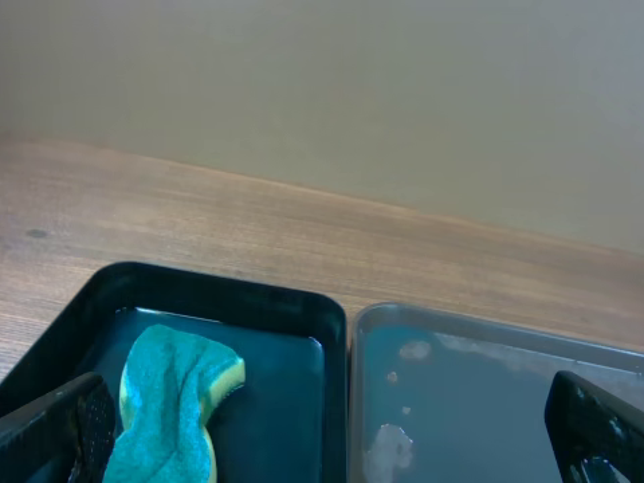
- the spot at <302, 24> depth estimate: 52 cm
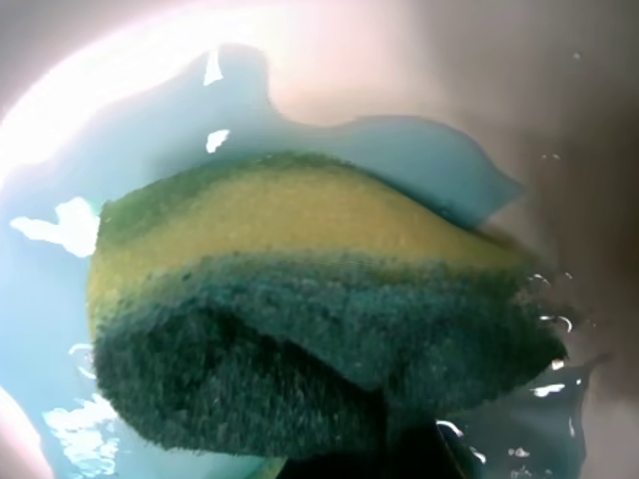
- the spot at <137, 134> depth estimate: 8 cm
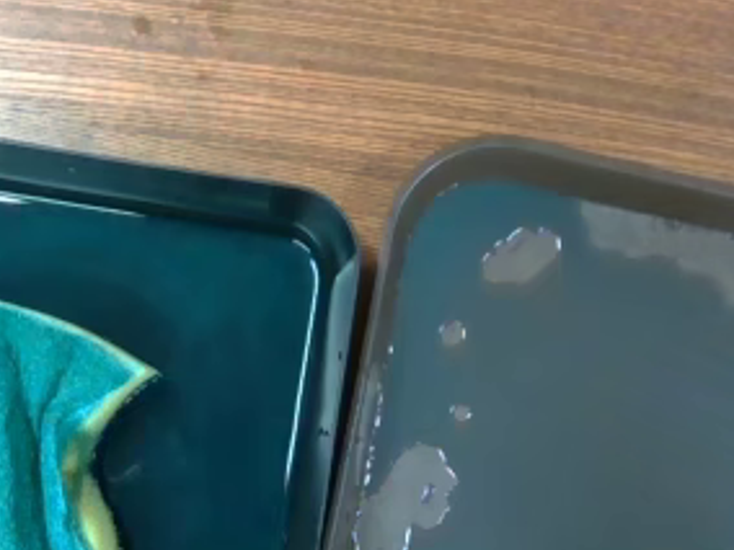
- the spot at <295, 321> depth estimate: 32 cm
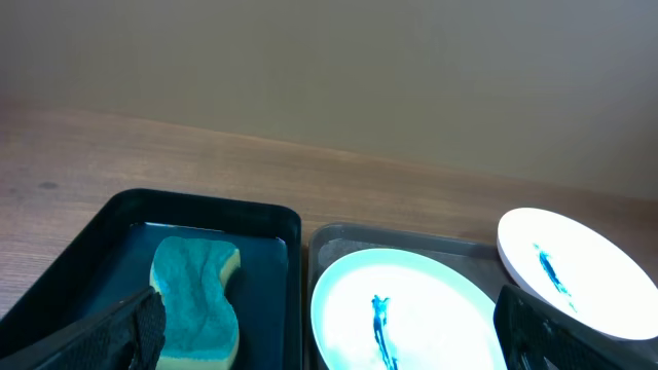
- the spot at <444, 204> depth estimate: 53 cm
